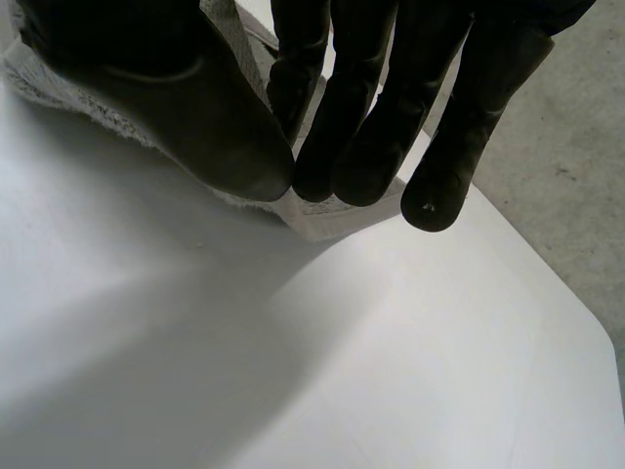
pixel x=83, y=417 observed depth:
0.13 metres
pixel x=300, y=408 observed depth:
0.18 metres
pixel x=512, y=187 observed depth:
0.62 metres
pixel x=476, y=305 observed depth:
0.35 metres
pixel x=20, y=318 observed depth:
0.14 metres
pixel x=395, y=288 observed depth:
0.29 metres
